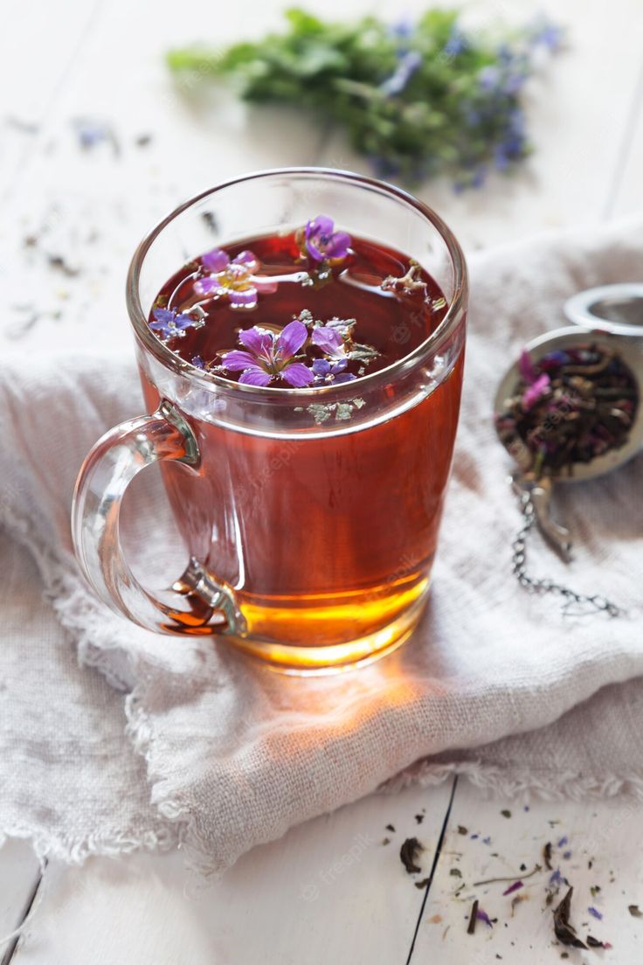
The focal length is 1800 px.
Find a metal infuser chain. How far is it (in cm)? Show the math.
Position in the image: (546, 583)
Endpoints: (520, 493), (611, 615)
Span in the image = √((611 − 520)² + (615 − 493)²) = 152 px
Physical span ≈ 4.3 cm
Distance = focal length × physical span / span in the image = 1800 × 4.3 / 152 = 50.9 cm
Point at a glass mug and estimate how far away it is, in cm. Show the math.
Position in the image: (285, 457)
Endpoints: (253, 655), (327, 172)
Span in the image = √((327 − 253)² + (655 − 172)²) = 489 px
Physical span ≈ 12.0 cm
Distance = focal length × physical span / span in the image = 1800 × 12.0 / 489 = 44.2 cm
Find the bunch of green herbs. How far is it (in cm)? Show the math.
Position in the image: (395, 86)
Endpoints: (169, 52), (522, 110)
Span in the image = √((522 − 169)² + (110 − 52)²) = 358 px
Physical span ≈ 13.2 cm
Distance = focal length × physical span / span in the image = 1800 × 13.2 / 358 = 66.4 cm
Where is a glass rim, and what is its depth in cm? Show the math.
Position in the image: (301, 392)
Endpoints: (128, 311), (466, 279)
Span in the image = √((466 − 128)² + (311 − 279)²) = 340 px
Physical span ≈ 8.0 cm
Distance = focal length × physical span / span in the image = 1800 × 8.0 / 340 = 42.4 cm
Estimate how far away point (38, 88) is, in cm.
68.9
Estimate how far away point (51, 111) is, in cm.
67.7
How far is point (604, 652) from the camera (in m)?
0.471
